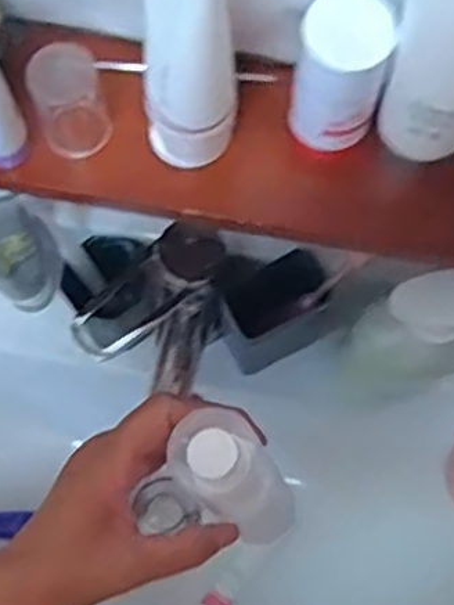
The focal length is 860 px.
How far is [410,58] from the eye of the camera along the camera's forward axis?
1.093ft

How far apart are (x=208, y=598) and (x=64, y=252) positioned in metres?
0.325

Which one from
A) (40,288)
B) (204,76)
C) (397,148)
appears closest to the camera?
(204,76)

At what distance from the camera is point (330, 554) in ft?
2.276

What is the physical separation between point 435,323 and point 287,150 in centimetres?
13.3

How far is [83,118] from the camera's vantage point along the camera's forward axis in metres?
0.398

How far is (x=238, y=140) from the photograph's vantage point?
1.401 feet

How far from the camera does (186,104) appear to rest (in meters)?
0.356

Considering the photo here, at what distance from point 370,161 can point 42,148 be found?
0.154 m

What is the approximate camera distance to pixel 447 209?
0.420m

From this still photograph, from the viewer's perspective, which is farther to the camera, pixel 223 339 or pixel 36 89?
pixel 223 339

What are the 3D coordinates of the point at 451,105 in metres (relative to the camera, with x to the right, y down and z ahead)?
(0.088, -0.076, 0.344)

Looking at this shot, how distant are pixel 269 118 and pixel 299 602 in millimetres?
431

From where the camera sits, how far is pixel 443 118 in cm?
35.0

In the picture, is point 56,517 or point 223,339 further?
point 223,339

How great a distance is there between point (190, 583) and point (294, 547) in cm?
9.5

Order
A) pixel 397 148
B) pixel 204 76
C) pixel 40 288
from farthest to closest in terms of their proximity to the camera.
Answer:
pixel 40 288, pixel 397 148, pixel 204 76

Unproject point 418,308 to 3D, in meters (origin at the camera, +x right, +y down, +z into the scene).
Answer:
(0.106, 0.004, 0.476)

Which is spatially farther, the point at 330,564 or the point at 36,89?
the point at 330,564

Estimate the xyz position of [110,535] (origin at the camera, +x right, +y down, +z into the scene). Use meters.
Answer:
(-0.053, 0.106, 0.383)

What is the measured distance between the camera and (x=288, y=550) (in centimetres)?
70.5

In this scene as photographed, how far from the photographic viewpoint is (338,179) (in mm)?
427

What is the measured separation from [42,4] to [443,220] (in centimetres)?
21.4
